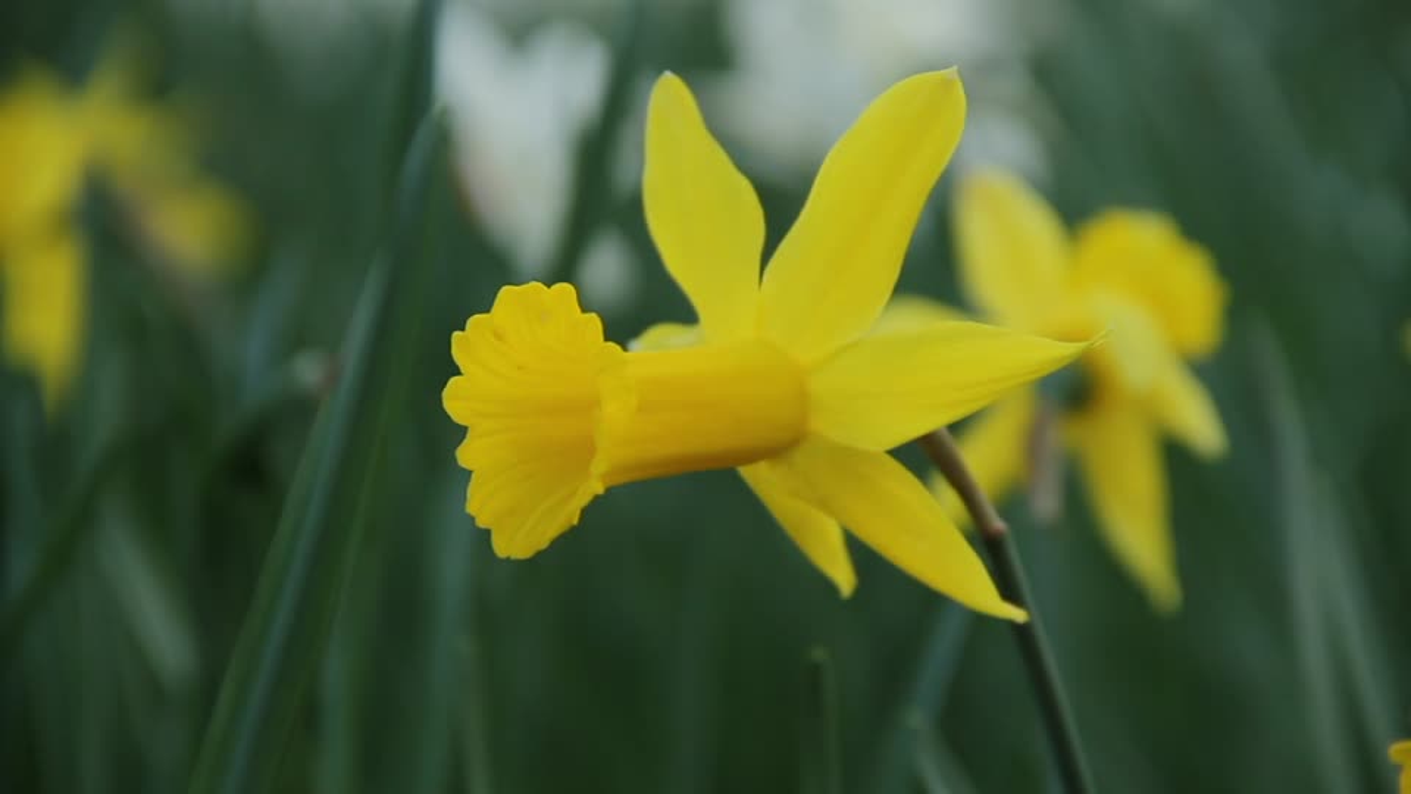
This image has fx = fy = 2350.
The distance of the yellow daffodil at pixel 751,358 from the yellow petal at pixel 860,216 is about 15 mm.
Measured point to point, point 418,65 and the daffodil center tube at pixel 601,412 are 54 mm apart.
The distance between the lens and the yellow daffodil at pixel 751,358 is 202 mm.
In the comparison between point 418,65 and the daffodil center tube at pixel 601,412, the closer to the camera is the daffodil center tube at pixel 601,412.
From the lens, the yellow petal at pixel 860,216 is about 197 mm away.
